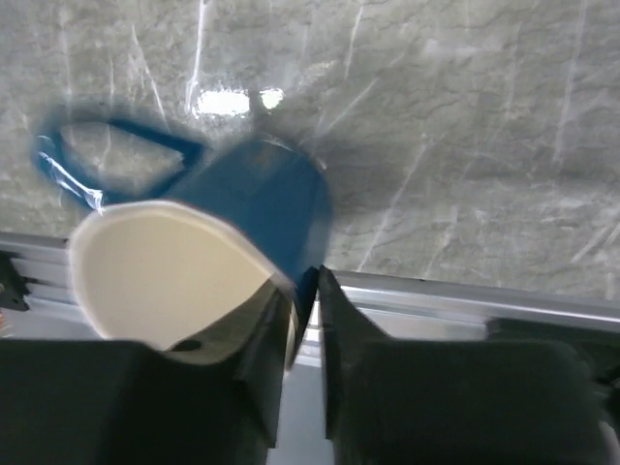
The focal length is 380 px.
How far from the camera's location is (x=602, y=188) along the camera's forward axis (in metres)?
0.178

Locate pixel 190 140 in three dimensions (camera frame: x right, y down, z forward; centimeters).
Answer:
(-7.6, -5.3, 22.7)

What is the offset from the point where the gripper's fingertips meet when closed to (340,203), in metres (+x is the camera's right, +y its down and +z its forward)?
(0.019, -0.034, 0.072)

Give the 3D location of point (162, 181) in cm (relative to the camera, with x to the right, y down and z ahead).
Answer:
(-10.2, -3.2, 25.0)

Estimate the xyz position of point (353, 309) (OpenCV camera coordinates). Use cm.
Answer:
(0.9, 2.1, 10.1)

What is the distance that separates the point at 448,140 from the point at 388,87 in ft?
0.127

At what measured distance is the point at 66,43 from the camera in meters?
0.214

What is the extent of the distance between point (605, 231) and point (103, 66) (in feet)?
0.932

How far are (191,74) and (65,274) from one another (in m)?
0.242

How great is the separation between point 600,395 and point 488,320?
79mm

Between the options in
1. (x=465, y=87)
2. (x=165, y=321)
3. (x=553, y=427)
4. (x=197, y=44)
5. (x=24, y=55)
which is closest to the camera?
(x=553, y=427)

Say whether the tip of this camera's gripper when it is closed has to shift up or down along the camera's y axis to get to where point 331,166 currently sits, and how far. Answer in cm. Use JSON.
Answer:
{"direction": "up", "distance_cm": 5.4}

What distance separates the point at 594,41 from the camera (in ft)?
0.491

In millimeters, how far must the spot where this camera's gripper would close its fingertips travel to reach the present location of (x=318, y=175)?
80

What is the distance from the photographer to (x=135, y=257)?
0.463ft

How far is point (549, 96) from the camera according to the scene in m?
0.164

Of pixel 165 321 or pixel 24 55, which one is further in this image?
pixel 24 55

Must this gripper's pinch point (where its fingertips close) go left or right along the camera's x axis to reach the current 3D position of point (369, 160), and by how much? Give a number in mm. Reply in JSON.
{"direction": "right", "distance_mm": 33}

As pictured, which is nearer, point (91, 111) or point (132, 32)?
point (132, 32)

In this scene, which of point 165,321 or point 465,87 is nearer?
point 165,321

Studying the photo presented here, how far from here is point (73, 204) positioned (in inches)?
11.30

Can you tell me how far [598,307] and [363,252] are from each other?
0.135 meters

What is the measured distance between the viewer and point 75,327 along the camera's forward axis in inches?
15.06

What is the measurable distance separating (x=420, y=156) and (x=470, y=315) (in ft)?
0.366

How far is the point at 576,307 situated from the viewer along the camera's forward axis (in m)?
0.216

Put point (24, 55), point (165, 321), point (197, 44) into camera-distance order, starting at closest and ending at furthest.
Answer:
point (165, 321) < point (197, 44) < point (24, 55)

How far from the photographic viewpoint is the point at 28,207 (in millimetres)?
303
